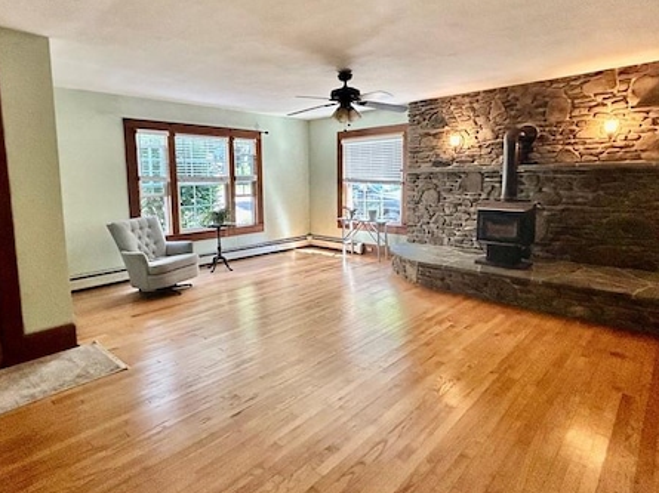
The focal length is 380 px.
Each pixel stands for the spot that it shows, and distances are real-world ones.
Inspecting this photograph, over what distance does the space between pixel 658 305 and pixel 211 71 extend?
459cm

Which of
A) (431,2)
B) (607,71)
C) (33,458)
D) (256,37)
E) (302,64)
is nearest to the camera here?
(33,458)

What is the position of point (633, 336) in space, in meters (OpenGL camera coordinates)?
(2.58, -0.75, -3.54)

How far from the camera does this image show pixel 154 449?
2.05 m

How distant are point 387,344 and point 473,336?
78cm

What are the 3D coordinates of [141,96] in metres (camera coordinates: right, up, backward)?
(-2.57, 2.05, -4.91)

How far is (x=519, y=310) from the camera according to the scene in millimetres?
4145

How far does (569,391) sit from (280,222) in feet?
17.6

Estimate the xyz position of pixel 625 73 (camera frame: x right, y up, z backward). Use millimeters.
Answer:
(3061, 1824, -4081)

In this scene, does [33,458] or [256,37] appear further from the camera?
[256,37]

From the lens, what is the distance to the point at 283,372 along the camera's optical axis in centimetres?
283

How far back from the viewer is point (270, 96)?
199 inches

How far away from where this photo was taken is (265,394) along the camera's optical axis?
2552mm

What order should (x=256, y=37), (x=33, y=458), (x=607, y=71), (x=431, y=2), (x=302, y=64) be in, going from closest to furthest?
(x=33, y=458) → (x=431, y=2) → (x=256, y=37) → (x=302, y=64) → (x=607, y=71)

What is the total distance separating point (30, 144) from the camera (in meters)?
2.73

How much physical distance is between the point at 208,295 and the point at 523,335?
3.33 m

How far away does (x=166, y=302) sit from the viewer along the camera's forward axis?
4313 mm

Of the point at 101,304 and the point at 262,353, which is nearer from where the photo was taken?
the point at 262,353

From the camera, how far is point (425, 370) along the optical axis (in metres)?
2.87

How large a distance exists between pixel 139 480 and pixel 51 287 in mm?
1902

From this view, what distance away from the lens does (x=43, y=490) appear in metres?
1.76

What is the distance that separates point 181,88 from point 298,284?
286cm

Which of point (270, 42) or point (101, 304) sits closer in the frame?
point (270, 42)
